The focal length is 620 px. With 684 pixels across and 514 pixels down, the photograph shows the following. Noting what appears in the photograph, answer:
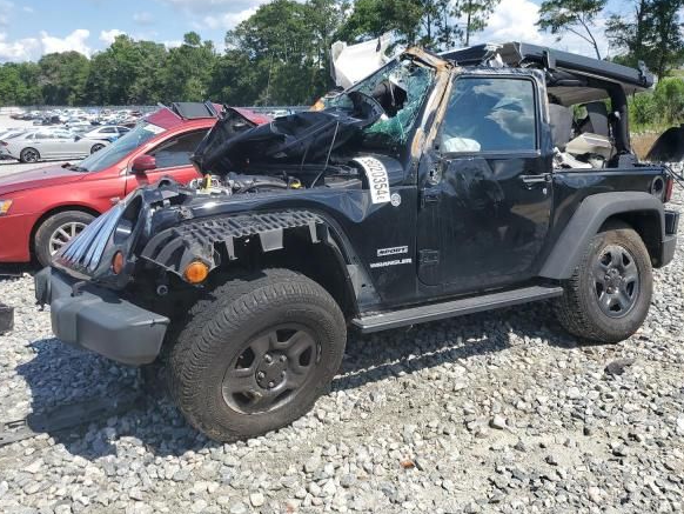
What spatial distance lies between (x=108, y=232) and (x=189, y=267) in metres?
1.14

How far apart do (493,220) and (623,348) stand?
5.31 ft

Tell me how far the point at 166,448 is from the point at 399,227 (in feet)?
6.09

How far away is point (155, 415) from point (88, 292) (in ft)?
2.87

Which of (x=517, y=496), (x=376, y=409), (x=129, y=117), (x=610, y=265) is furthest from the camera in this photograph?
(x=129, y=117)

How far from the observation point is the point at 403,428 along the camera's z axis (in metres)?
3.68

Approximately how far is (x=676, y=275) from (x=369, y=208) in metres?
4.48

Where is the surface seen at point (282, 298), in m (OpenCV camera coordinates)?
(-0.32, 0.22, 3.31)

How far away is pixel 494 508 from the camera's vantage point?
9.77 ft

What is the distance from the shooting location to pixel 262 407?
139 inches

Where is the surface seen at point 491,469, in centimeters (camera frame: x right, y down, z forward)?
(79, 112, 328)

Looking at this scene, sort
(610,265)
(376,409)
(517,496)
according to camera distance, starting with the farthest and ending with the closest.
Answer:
(610,265) > (376,409) > (517,496)

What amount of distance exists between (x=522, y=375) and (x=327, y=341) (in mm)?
1598

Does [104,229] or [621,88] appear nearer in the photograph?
[104,229]

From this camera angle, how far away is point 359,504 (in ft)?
9.92

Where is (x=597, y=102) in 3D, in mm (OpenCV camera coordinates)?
(2449, -1475, 5960)

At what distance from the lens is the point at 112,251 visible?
358 centimetres

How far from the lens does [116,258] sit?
3368mm

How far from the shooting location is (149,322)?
3.07 m

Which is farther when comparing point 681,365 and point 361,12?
point 361,12

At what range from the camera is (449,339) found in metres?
4.89

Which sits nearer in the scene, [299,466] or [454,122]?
[299,466]

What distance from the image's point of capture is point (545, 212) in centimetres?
443
